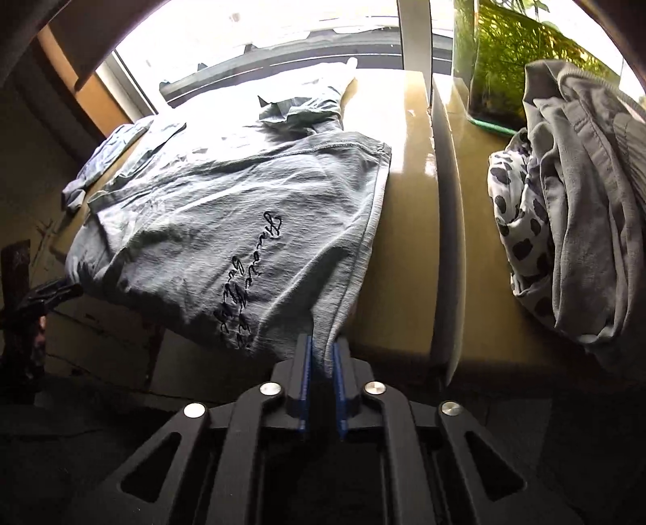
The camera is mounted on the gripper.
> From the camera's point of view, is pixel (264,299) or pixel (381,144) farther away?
Pixel (381,144)
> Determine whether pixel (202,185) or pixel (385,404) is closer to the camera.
Pixel (385,404)
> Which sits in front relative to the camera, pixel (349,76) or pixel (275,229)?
Pixel (275,229)
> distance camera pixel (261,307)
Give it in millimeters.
Approx. 145 millimetres
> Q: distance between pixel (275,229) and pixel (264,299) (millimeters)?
Approx. 48 millimetres
